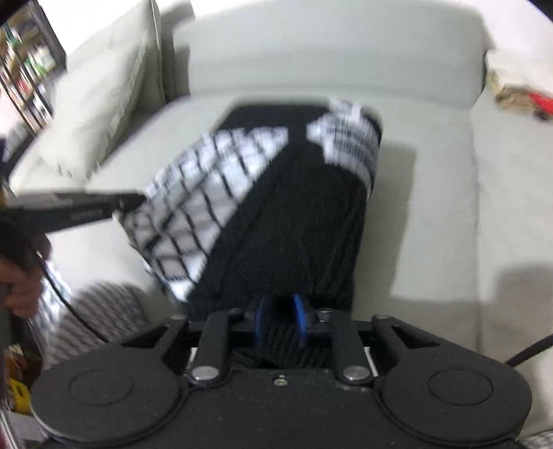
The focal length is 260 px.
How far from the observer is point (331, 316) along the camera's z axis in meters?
0.093

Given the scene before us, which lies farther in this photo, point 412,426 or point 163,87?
point 163,87

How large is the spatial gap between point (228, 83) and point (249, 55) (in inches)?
4.22

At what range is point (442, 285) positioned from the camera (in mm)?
210

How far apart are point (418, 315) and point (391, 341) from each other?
159 millimetres

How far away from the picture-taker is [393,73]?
0.417 m

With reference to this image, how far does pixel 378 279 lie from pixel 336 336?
0.169 meters

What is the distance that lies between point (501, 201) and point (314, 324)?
294 millimetres

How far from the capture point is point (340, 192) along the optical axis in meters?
0.187

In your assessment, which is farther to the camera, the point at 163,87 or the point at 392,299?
the point at 163,87

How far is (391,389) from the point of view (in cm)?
4.8

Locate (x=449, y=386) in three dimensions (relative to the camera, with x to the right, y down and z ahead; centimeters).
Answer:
(4.1, 3.5, 4.5)

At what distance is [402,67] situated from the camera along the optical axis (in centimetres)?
39.9

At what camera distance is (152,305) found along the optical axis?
0.827ft

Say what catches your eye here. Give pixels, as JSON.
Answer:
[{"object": "bookshelf", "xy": [28, 69]}, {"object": "sweater", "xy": [294, 214]}]

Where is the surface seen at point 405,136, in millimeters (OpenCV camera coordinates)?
(191, -163, 340)

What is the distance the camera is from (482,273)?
8.04 inches

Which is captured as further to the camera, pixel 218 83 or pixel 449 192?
pixel 218 83
